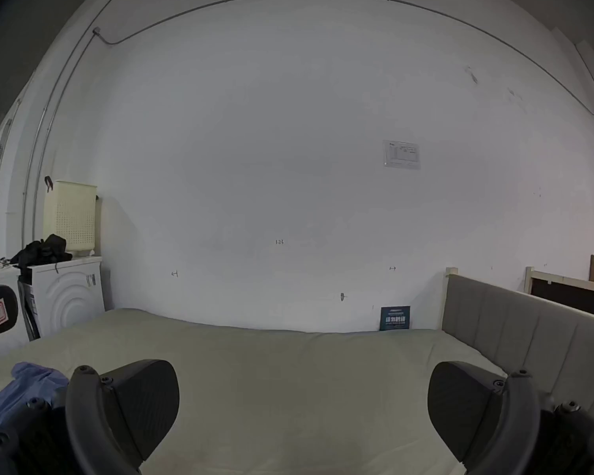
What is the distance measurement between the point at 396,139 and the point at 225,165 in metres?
0.968

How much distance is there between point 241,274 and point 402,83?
153.2 cm

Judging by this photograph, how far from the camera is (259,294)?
1.156m

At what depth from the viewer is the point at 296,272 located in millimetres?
1148

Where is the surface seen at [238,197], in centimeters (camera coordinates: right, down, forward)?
(-31.1, -21.5, 116.7)

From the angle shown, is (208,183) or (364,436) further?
(208,183)

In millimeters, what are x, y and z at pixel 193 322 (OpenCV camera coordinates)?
(-617, 489, 1173)

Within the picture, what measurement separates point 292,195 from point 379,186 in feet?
1.538

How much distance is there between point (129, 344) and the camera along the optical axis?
2.387ft

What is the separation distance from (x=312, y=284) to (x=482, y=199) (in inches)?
46.94

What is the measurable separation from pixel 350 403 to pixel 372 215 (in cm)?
88.8

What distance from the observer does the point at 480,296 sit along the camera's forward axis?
2.340 ft

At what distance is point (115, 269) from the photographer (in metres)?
1.224

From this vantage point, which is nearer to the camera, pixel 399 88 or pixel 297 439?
pixel 297 439

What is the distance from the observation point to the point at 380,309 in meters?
1.116

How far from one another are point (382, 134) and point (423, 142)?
25.8 cm

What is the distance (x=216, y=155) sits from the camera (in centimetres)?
117.6

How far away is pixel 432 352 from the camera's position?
2.448 feet

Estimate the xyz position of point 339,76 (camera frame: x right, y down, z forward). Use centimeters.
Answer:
(24.7, -100.1, 114.5)

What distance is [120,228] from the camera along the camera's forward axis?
1.225 meters
